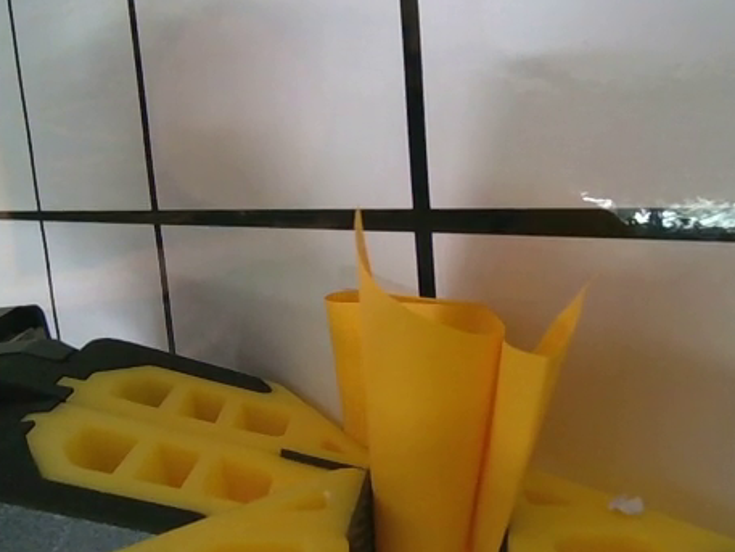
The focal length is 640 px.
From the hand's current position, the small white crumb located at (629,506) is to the right.
